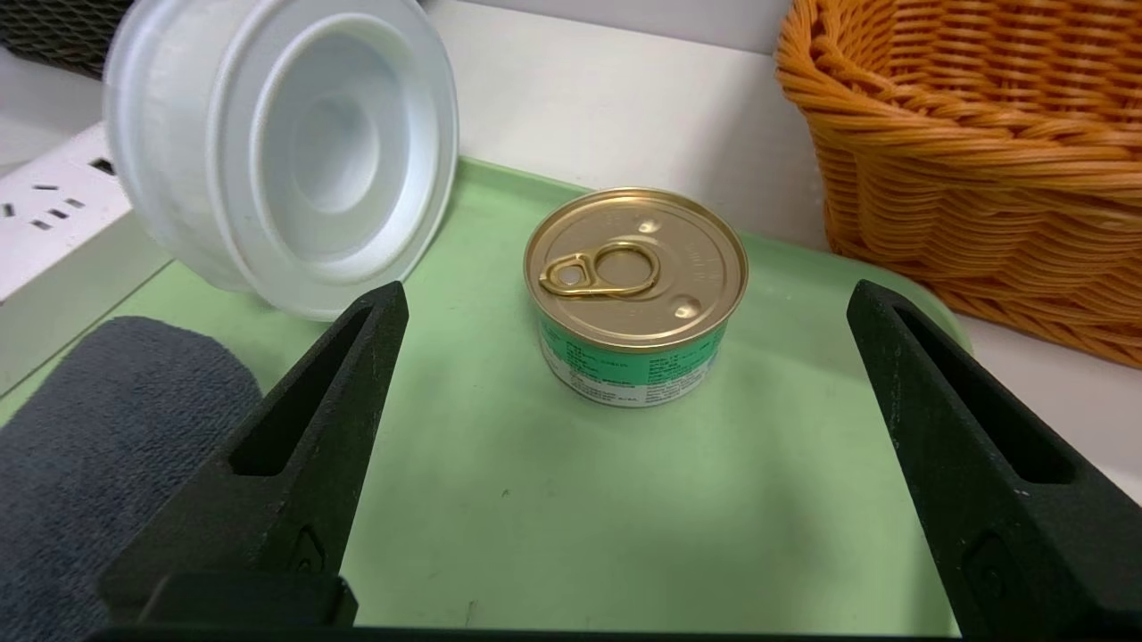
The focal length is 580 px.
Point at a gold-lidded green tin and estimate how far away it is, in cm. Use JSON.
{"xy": [636, 268], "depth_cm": 17.4}
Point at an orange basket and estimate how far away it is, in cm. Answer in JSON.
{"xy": [1024, 185], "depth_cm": 13.6}
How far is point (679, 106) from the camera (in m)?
0.311
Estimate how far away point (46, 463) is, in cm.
12.6
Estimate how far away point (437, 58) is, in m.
0.201
